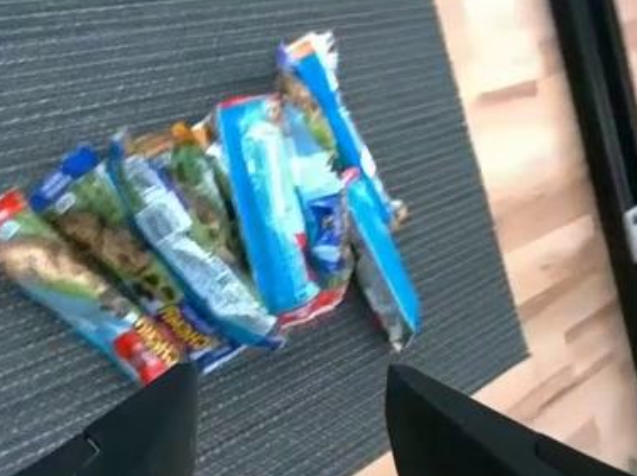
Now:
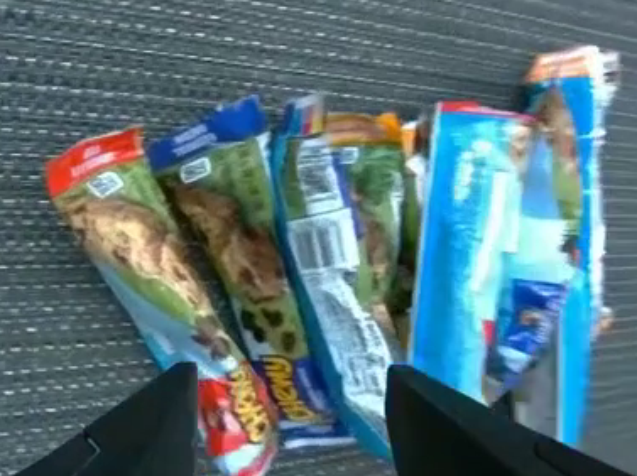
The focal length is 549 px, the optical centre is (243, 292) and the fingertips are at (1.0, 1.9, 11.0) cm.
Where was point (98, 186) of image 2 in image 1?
[3, 232]
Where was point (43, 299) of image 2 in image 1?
out of view
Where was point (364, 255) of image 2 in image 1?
[196, 218]
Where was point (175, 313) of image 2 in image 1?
[83, 295]
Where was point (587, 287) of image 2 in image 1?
[371, 191]
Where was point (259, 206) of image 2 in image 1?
[113, 211]
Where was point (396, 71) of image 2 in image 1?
[183, 93]
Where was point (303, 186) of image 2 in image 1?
[136, 188]
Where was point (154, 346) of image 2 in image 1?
[82, 329]
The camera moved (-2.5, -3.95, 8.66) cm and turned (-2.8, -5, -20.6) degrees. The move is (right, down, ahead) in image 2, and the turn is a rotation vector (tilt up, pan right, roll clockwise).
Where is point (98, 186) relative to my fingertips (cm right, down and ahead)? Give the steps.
Same point in image 1: (3, 232)
Lens distortion: small
Without the rotation = (3, 232) rotated by (2.8, 5, 20.6) degrees = (95, 137)
Disparity in y = 137 - 186 = -49 px
Pixels from centre = 137 - 292 = -155 px
Depth = (focal length * move down - pixels from centre * move ahead) / disparity = (549 * (-3.95) - (-155) * 8.66) / (-49) = (-2168.55 - (-1342.3)) / (-49) = -826.25 / (-49) = 16.9 cm
Right of the camera = (x - centre x) * depth / focal length = (98 - 243) * 16.9 / 549 = -4.5 cm
Down from the camera = (y - centre y) * depth / focal length = (186 - 292) * 16.9 / 549 = -3.3 cm
Offset = (right, down, depth) - fingertips = (-4.5, -3.3, 16.9) - (1.0, 1.9, 11.0) = (-5.5, -5.2, 5.9) cm
Between the fingers? no
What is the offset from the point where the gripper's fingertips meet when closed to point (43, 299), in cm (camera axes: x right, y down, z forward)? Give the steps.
Same point in image 1: out of view, so can't triangulate
Estimated depth ~ 18.4 cm
Right of the camera = (x - centre x) * depth / focal length = (43 - 243) * 18.4 / 549 = -6.7 cm
Down from the camera = (y - centre y) * depth / focal length = (299 - 292) * 18.4 / 549 = 0.2 cm
Offset = (right, down, depth) - fingertips = (-6.7, 0.2, 18.4) - (1.0, 1.9, 11.0) = (-7.7, -1.7, 7.4) cm
Between the fingers? no
